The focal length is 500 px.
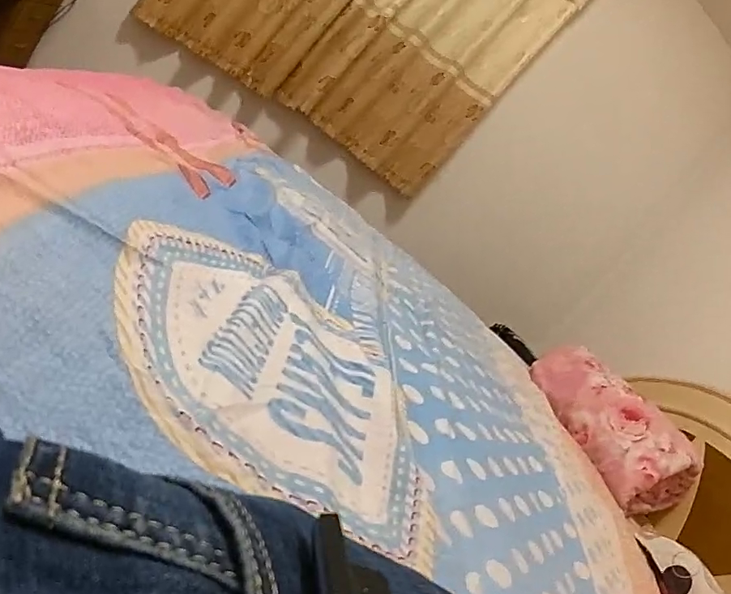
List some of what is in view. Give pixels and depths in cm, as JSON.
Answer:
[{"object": "folded pink blanket", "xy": [616, 435], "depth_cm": 115.3}, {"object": "bed", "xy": [41, 304], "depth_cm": 24.5}, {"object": "curtains", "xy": [382, 20], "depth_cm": 185.1}]

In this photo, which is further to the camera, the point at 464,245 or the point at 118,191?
the point at 464,245

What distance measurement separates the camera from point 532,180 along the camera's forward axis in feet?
7.133

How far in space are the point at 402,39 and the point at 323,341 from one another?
1.813m

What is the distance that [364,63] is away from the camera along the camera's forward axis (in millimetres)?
1917

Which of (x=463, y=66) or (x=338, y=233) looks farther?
(x=463, y=66)

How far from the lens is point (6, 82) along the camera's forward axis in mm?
388

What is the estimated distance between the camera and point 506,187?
218.2 cm

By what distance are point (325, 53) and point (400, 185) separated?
647mm

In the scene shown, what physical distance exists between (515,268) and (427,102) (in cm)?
86.4

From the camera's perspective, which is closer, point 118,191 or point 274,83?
point 118,191

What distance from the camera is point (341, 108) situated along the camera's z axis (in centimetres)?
197.7

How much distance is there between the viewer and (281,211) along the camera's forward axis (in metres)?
0.765

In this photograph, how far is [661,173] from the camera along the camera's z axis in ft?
7.095

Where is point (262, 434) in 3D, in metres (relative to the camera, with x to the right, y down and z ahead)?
(-0.067, 0.089, 0.310)

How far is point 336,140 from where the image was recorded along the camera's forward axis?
203.0 cm

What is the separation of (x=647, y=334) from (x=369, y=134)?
1.426 meters

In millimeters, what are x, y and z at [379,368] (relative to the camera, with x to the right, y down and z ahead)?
(16, 77, 538)
